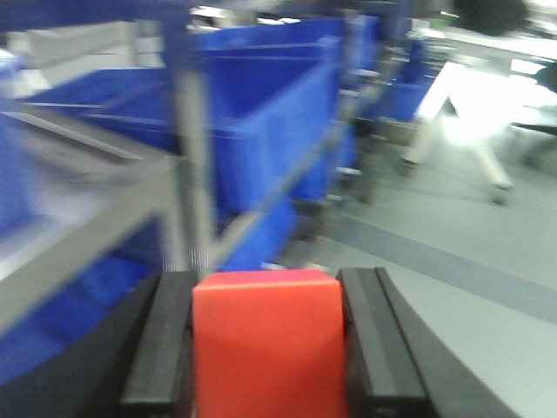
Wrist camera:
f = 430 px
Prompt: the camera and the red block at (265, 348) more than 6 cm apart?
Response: Yes.

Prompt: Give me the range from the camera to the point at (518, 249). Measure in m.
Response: ~1.832 m.

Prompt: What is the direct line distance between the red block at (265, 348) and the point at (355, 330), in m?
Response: ~0.022 m.

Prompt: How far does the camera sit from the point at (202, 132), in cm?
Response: ~58.7 cm.

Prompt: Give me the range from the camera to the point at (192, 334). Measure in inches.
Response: ~3.8 in.

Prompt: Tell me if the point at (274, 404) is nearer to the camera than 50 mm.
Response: No.

